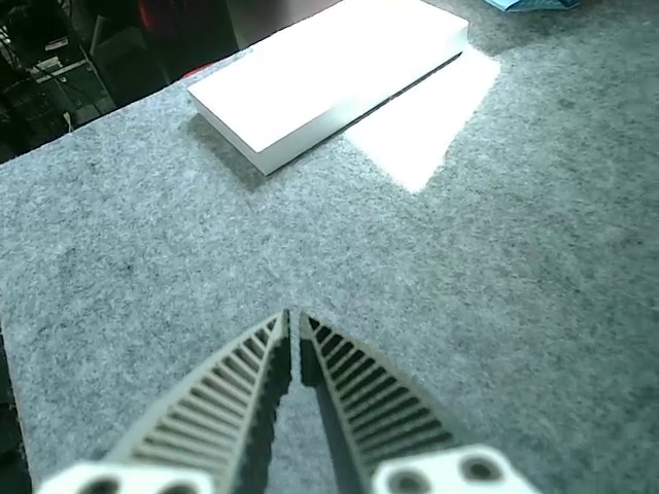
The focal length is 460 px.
Give me the range from the camera to point (x=137, y=401).
approx. 22.7 centimeters
Work out how far point (x=408, y=155) is from the camera's viewpoint.
approx. 29.8 centimeters
What depth does the camera see point (x=518, y=167) at?
approx. 27.8 centimeters
checking depth order, point (x=341, y=140) or point (x=203, y=267) nearer the camera?
point (x=203, y=267)
the depth at point (x=169, y=195)?
approx. 31.2 centimeters
Estimate how far from the lens point (x=310, y=135) is.
approx. 30.9 centimeters
how far is it point (x=518, y=167) to point (x=310, y=135)
approx. 13.2 centimeters
